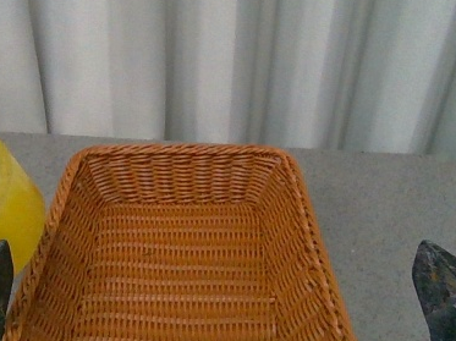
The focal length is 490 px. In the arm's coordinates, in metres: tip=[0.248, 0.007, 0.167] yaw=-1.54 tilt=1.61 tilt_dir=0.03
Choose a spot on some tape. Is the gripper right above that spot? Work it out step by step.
Tape: pixel (10, 201)
Spot straight below the gripper: below the picture
Gap right in the picture ≈ -0.109 m
Gap up in the picture ≈ 0.176 m
Picture right, in the arm's axes = (cos(yaw), sin(yaw)) = (cos(-1.54), sin(-1.54)) = (0.031, -1.000)
Picture up, in the arm's axes = (-sin(yaw), cos(yaw)) = (1.000, 0.031)
Move = gap right * picture right + gap up * picture up = -0.109 * (0.031, -1.000) + 0.176 * (1.000, 0.031) = (0.173, 0.114) m
Target = tip + move = (0.248, 0.007) + (0.173, 0.114) = (0.421, 0.121) m
Distance to move = sqrt(0.173^2 + 0.114^2) = 0.207 m
Lined up (within 0.02 m)? 0.207 >= 0.02, so no
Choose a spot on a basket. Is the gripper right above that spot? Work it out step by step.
Basket: pixel (175, 285)
Spot straight below the gripper: below the picture
Gap right in the picture ≈ -0.005 m
Gap up in the picture ≈ 0.259 m
Picture right, in the arm's axes = (cos(yaw), sin(yaw)) = (cos(-1.54), sin(-1.54)) = (0.031, -1.000)
Picture up, in the arm's axes = (-sin(yaw), cos(yaw)) = (1.000, 0.031)
Move = gap right * picture right + gap up * picture up = -0.005 * (0.031, -1.000) + 0.259 * (1.000, 0.031) = (0.259, 0.013) m
Target = tip + move = (0.248, 0.007) + (0.259, 0.013) = (0.507, 0.020) m
Distance to move = sqrt(0.259^2 + 0.013^2) = 0.259 m
Lined up (within 0.02 m)? 0.259 >= 0.02, so no
